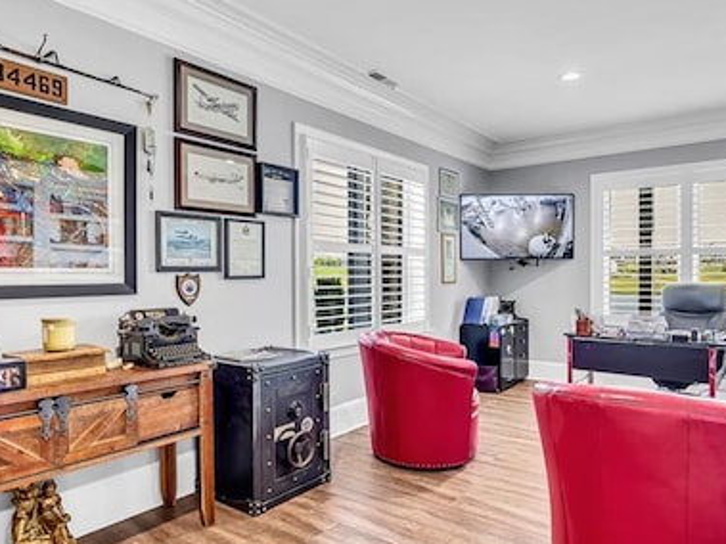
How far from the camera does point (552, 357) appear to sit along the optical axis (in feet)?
19.2

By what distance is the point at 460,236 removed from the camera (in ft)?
18.8

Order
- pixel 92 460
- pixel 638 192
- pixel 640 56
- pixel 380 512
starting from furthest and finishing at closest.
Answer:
pixel 638 192
pixel 640 56
pixel 380 512
pixel 92 460

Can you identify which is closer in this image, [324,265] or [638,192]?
[324,265]

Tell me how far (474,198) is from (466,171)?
43 centimetres

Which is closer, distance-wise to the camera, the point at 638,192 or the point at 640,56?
the point at 640,56

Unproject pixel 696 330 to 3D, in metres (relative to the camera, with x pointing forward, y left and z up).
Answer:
(3.97, -2.40, -0.42)

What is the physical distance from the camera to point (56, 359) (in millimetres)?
2221

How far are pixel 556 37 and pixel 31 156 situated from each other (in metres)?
2.86

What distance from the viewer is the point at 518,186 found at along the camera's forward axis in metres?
6.14

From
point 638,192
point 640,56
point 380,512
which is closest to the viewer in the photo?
point 380,512

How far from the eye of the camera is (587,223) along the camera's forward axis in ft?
18.6

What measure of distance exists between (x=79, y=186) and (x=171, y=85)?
0.77m

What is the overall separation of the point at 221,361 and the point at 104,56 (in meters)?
1.58

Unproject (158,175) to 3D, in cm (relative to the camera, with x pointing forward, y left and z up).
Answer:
(298, 105, 50)

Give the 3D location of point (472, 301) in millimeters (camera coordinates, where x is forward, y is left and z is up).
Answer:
(5659, -1109, -301)

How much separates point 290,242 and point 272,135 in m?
0.69

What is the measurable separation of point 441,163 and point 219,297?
9.76 ft

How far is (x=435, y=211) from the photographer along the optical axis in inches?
212

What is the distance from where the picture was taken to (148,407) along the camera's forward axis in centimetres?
247

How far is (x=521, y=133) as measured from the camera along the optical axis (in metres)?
5.68

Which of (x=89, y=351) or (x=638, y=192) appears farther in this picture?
(x=638, y=192)

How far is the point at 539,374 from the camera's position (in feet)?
19.4
